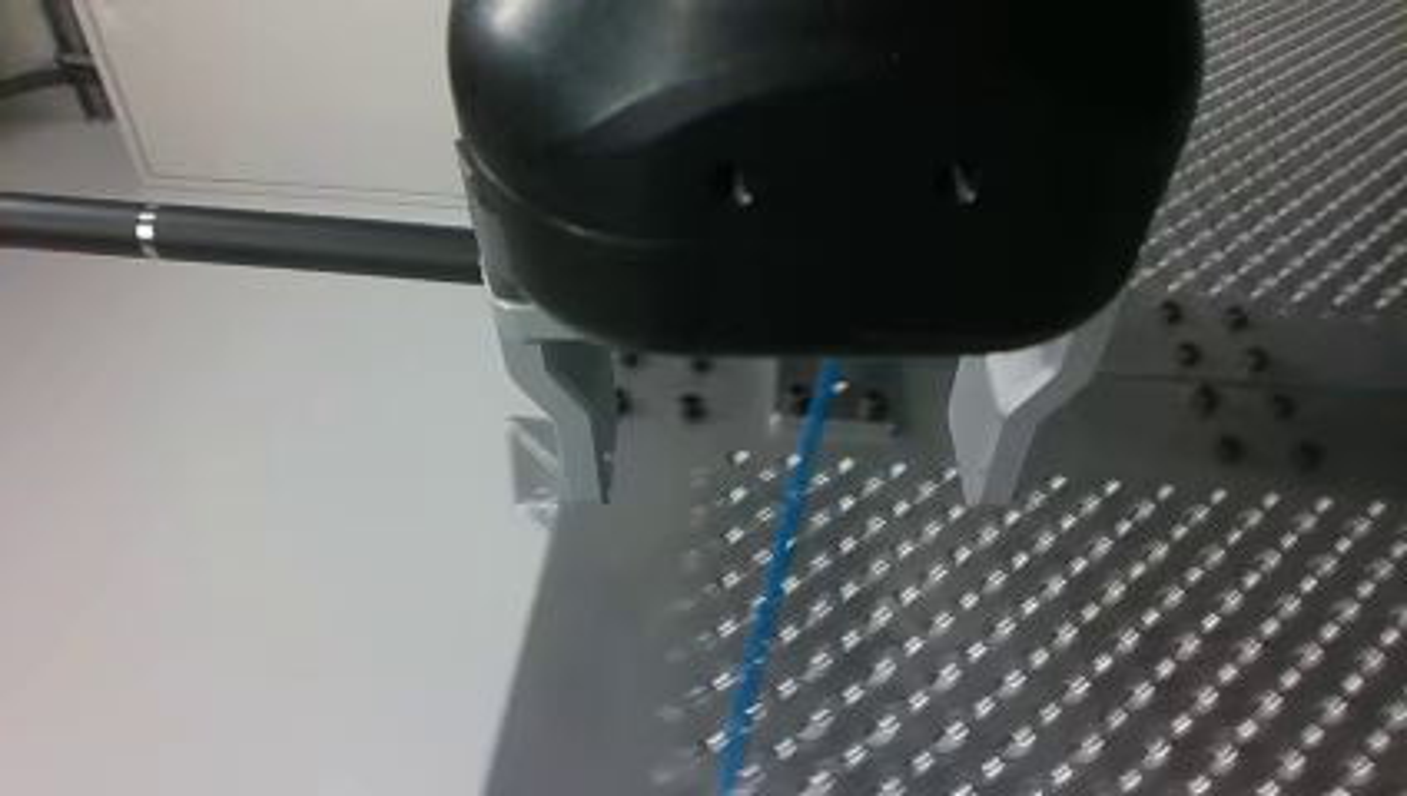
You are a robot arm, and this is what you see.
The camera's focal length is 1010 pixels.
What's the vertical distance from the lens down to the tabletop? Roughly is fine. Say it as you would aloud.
two hundred sixty-eight millimetres

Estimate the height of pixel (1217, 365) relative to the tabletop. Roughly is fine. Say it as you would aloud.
zero millimetres

